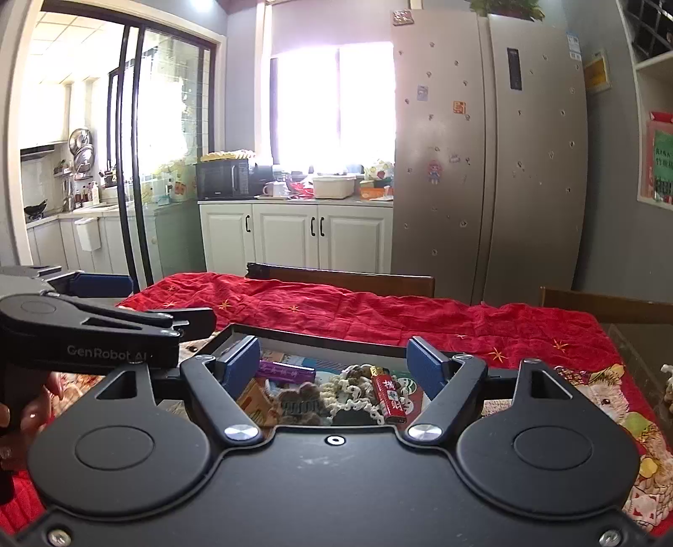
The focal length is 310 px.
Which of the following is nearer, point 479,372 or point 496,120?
point 479,372

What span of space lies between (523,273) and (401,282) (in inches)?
35.69

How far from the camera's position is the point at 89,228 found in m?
2.18

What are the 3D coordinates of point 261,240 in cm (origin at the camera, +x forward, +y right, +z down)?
(198.5, -46.7, -15.9)

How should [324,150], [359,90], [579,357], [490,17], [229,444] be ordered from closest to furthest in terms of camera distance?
[229,444], [579,357], [490,17], [359,90], [324,150]

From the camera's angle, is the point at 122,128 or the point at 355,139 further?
the point at 355,139

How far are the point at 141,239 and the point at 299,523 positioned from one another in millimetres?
2058

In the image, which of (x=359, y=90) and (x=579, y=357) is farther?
(x=359, y=90)

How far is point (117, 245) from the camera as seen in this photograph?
2191 millimetres

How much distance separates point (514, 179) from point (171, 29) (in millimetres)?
2306

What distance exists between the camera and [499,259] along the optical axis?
4.111ft

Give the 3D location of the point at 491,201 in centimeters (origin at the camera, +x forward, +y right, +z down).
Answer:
(120.3, 67.1, -26.9)

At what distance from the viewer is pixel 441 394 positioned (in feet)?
0.23

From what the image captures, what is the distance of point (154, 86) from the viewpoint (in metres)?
1.69

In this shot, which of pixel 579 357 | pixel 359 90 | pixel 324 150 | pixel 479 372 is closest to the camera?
pixel 479 372

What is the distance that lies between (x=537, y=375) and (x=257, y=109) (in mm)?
2459

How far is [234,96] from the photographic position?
2135mm

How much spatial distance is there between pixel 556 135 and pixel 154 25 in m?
2.37

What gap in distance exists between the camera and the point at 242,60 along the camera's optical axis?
2017 millimetres

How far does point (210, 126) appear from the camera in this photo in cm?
217.7

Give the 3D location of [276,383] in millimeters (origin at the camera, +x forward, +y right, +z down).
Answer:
(338, -66, 136)

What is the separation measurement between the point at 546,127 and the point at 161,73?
7.932ft

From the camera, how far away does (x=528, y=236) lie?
1.19 metres
